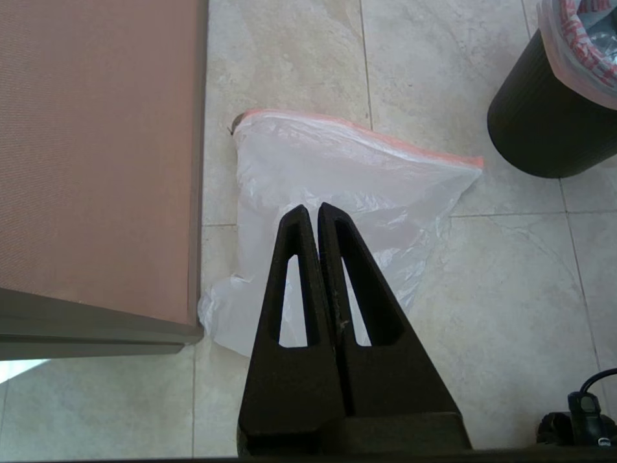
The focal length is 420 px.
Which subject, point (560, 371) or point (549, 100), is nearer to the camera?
point (549, 100)

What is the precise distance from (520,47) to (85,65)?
793 mm

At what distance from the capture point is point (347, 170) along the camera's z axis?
2.032 feet

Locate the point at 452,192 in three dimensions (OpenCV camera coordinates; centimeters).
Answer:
(21.8, -5.9, 67.0)

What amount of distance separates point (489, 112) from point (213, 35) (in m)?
0.537

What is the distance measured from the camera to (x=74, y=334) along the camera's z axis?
28.6 centimetres

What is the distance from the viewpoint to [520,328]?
67.2cm

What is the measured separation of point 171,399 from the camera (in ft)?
2.114

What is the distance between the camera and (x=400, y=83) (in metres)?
0.805

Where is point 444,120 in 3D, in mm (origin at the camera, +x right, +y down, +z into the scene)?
(240, -199, 782)

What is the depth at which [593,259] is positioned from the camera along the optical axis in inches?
27.63

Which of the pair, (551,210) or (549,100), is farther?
(551,210)

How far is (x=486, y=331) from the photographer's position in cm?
67.0

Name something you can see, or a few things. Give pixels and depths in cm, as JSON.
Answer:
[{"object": "new bag", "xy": [344, 168], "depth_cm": 62.2}]

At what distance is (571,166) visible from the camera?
2.241 feet

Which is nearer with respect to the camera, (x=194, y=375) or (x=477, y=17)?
(x=194, y=375)

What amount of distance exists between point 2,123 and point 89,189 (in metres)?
0.103

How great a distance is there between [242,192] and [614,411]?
0.621 m
